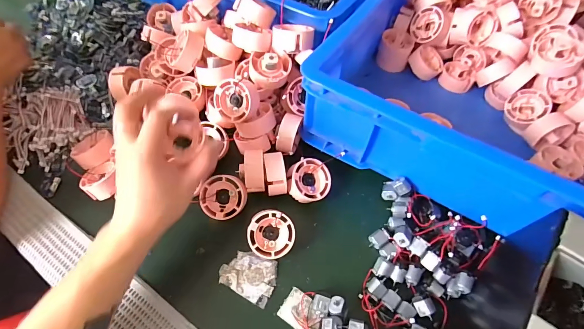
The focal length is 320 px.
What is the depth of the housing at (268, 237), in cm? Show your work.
Edges: (271, 209), (271, 259)
Actual size ≈ 6.0 cm
Apparent size = 259 - 209 = 50 px
Distance = focal length · actual size / apparent size = 320 · 6.0 / 50 = 38.4 cm
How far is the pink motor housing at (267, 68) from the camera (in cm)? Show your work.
Edges: (248, 68), (291, 68)
Actual size ≈ 5.7 cm
Apparent size = 291 - 248 = 43 px
Distance = focal length · actual size / apparent size = 320 · 5.7 / 43 = 42.4 cm
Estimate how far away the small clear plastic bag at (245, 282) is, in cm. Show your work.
Edges: (221, 266), (272, 293)
Actual size ≈ 6.8 cm
Apparent size = √((272 - 221)² + (293 - 266)²) = 58 px
Distance = focal length · actual size / apparent size = 320 · 6.8 / 58 = 37.5 cm
